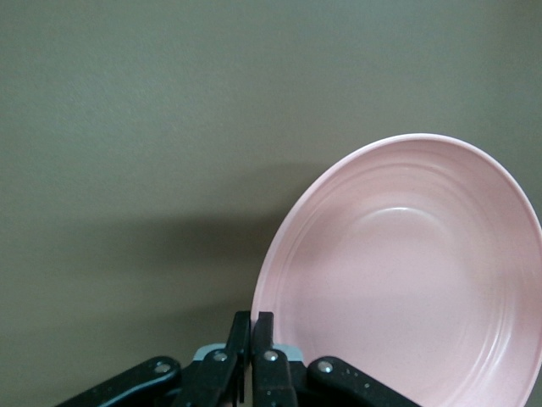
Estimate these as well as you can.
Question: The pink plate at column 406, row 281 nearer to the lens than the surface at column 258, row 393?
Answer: No.

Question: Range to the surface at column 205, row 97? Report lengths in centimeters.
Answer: 19.6

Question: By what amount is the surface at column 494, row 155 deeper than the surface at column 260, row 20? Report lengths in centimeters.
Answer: 5.6

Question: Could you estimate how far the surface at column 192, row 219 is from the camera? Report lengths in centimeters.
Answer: 20.2

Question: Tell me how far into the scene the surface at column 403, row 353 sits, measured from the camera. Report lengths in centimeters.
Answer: 20.6

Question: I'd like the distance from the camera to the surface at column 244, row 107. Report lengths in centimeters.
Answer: 20.3

